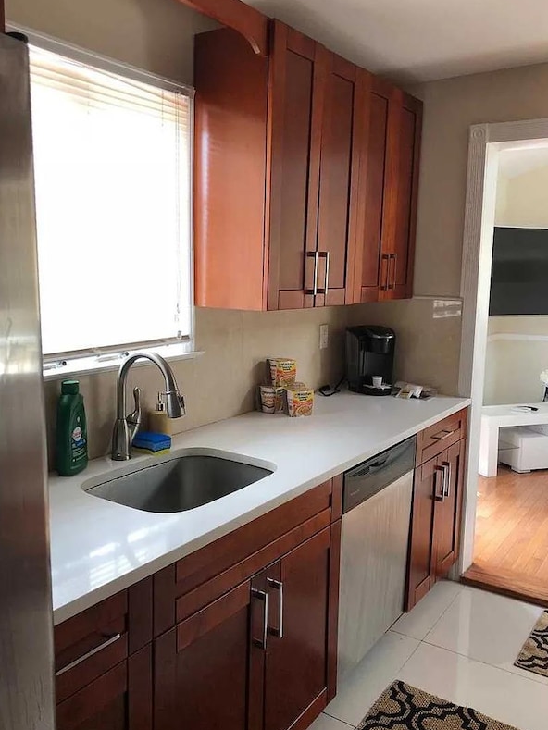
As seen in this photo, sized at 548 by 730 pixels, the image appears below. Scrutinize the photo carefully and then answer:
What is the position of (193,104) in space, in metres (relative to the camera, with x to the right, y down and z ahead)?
(-0.28, -0.92, 2.30)

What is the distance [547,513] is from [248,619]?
3.02 m

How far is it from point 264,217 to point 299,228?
0.21 m

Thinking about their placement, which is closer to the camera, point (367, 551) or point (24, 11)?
point (24, 11)

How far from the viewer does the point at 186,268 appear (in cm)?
238

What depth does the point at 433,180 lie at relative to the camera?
125 inches

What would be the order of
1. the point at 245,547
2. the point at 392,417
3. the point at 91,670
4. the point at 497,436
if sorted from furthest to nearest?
the point at 497,436 → the point at 392,417 → the point at 245,547 → the point at 91,670

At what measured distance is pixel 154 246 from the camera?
225 cm

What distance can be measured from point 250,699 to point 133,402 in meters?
0.95

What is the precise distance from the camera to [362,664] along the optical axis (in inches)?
99.8

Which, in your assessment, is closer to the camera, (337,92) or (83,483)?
(83,483)

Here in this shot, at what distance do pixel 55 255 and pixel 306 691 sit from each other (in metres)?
1.52

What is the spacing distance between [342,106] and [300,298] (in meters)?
0.77

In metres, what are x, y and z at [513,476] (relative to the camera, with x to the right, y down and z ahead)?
(1.78, 0.83, 4.92)

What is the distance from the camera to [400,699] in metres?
2.33

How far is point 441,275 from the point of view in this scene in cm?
323

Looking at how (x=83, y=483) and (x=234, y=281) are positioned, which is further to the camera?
(x=234, y=281)

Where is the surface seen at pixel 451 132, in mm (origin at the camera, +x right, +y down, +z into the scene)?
(838, -1099, 3113)

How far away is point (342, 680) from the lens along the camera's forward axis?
2312mm

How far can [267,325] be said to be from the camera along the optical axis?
2.82 metres

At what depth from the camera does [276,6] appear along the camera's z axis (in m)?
2.25

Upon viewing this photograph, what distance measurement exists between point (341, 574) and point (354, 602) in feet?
0.63

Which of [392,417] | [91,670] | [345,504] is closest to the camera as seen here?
[91,670]
